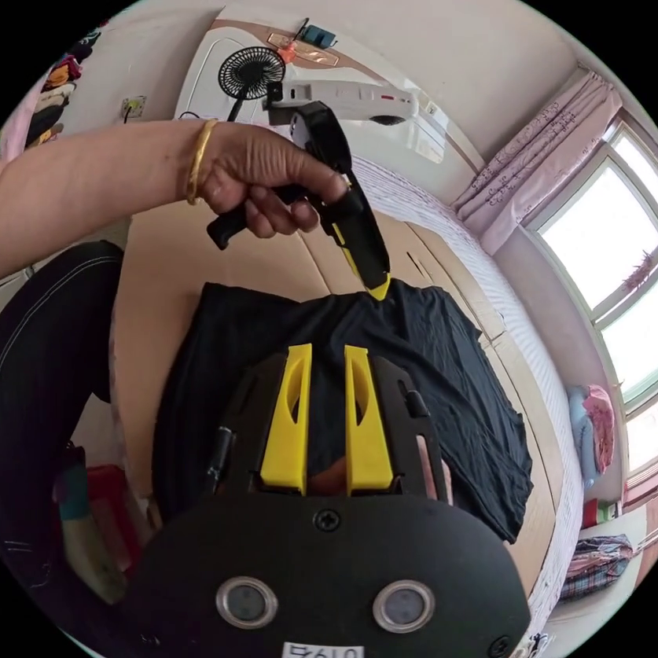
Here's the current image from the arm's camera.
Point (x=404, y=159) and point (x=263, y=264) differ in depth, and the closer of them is point (x=263, y=264).
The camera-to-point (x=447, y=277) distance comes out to 85 centimeters.
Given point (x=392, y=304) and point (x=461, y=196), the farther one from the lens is point (x=461, y=196).
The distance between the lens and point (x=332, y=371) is 31 centimeters.
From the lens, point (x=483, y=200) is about 190 centimeters away.
